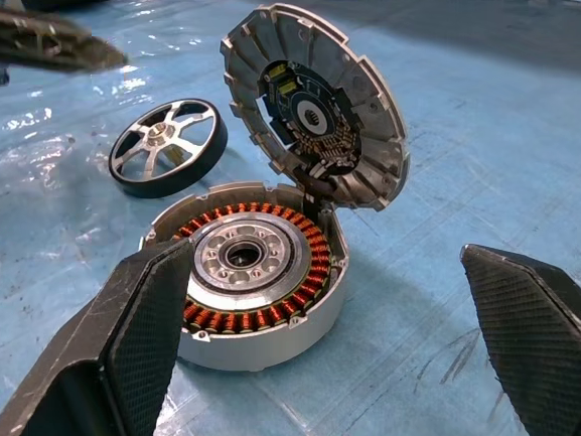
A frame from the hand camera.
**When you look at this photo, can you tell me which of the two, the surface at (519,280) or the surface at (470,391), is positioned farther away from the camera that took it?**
The surface at (470,391).

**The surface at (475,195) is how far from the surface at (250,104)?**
15.2 cm.

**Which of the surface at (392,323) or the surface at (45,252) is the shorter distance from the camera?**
The surface at (392,323).

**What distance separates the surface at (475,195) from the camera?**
24.5 cm.

